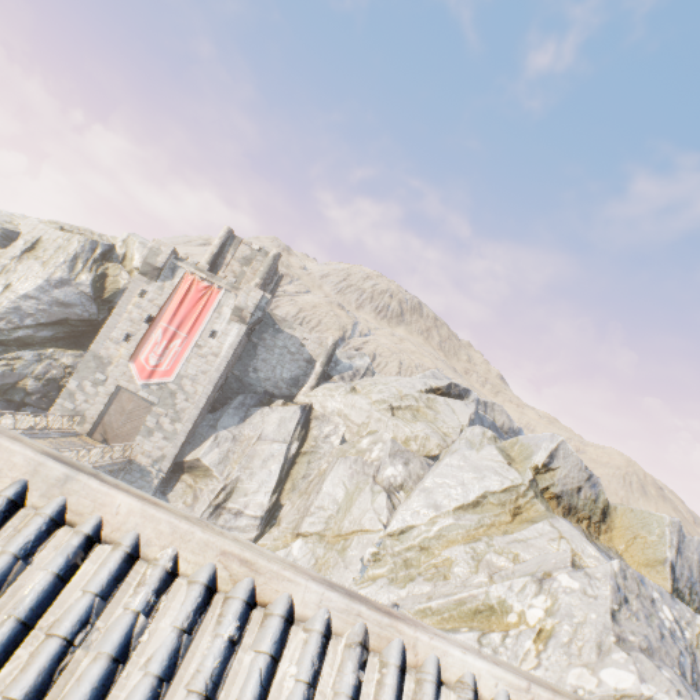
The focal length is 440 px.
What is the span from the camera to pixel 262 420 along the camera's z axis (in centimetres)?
3369

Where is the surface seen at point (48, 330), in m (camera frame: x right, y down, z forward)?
(-21.92, -1.44, 33.09)

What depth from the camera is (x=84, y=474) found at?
6.94 ft

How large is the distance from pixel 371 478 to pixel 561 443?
10707 millimetres

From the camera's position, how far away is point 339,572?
21505 mm

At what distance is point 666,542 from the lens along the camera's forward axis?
20590 millimetres

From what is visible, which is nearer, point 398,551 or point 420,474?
point 398,551

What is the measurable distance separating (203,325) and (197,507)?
504 inches

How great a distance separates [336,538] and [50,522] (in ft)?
77.4

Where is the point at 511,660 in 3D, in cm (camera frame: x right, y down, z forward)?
(444, 850, 1197)

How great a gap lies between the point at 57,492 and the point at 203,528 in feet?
2.20

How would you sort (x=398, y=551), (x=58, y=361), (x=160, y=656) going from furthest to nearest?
(x=58, y=361) → (x=398, y=551) → (x=160, y=656)

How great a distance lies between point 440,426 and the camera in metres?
31.0

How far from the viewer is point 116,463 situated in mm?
28577

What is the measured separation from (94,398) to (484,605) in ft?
94.7

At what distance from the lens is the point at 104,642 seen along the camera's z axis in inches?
70.0

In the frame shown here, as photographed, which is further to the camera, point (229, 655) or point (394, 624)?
point (394, 624)

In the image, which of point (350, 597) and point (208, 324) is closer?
point (350, 597)

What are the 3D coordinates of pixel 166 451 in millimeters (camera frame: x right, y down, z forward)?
(-12907, 7171, 31727)

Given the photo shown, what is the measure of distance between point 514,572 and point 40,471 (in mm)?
18115

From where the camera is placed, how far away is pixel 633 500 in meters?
61.8

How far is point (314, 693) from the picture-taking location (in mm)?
1898

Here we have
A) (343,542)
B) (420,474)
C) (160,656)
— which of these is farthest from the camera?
(420,474)
